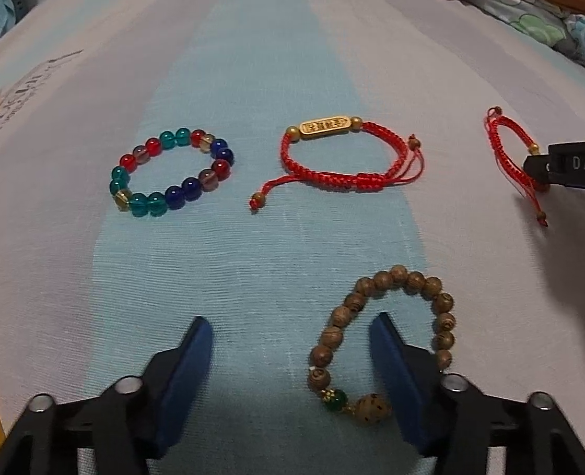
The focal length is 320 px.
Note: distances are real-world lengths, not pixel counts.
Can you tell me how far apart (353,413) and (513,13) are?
2.852ft

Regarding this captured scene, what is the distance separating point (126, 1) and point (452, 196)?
0.736m

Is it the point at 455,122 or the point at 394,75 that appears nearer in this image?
the point at 455,122

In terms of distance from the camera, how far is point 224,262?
5.04 inches

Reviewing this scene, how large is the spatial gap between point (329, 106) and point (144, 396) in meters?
0.189

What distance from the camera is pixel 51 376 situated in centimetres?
9.7

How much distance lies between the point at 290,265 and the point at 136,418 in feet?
0.269

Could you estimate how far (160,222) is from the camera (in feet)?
0.456

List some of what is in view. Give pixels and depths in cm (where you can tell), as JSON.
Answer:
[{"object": "gold bar", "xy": [325, 128], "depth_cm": 16.8}, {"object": "wooden bracelet", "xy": [333, 337]}, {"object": "striped bedsheet", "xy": [240, 34], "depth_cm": 29.0}]

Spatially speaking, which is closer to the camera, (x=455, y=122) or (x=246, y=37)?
(x=455, y=122)

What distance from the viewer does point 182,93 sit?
21.0 centimetres

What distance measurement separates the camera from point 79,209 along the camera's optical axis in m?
0.145

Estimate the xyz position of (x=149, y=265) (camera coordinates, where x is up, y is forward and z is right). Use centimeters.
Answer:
(-1.2, 12.7, -6.1)

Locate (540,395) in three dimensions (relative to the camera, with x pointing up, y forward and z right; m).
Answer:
(-0.042, 0.060, 0.068)

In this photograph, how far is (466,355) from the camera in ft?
0.352

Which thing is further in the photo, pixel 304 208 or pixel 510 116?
pixel 510 116

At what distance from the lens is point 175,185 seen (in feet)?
0.501

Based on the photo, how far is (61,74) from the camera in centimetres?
27.3
